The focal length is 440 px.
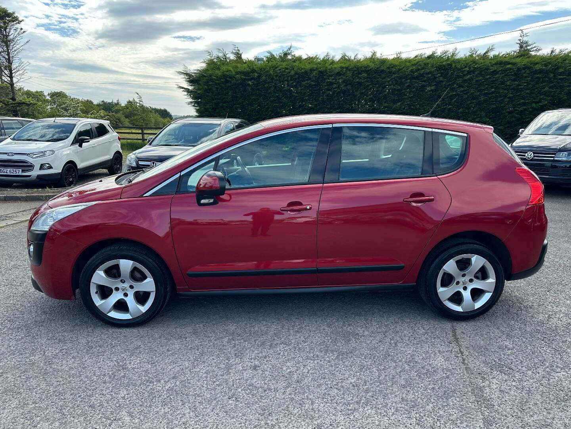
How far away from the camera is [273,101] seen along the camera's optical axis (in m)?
16.7

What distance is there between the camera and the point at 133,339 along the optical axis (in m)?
3.42

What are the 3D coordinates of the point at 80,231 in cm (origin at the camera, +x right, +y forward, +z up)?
(-161, 348, -14)

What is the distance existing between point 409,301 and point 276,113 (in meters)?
13.6

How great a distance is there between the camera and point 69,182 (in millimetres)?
10719

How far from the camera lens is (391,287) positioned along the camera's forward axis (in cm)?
369

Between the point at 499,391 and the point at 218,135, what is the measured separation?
7397 mm

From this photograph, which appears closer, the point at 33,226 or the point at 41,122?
the point at 33,226

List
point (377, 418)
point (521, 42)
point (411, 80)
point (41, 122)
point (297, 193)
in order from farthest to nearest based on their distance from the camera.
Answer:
1. point (521, 42)
2. point (411, 80)
3. point (41, 122)
4. point (297, 193)
5. point (377, 418)

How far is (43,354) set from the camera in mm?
3211

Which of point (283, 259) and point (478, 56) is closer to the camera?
point (283, 259)

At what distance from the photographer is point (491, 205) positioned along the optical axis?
354 cm

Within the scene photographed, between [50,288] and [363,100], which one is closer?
[50,288]

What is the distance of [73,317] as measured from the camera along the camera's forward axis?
12.5ft

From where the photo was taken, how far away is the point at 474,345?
10.8ft

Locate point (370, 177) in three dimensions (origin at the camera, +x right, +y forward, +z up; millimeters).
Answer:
(680, 3568, 298)

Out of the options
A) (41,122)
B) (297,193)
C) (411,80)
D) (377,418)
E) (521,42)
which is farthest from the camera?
(521,42)

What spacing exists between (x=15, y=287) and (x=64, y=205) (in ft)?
4.85

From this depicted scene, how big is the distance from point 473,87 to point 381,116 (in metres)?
14.0

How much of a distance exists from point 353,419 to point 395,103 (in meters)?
15.2

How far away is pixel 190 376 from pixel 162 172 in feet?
5.26

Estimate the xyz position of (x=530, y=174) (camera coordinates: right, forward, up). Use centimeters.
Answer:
(203, 368, 33)

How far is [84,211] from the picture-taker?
3512 mm
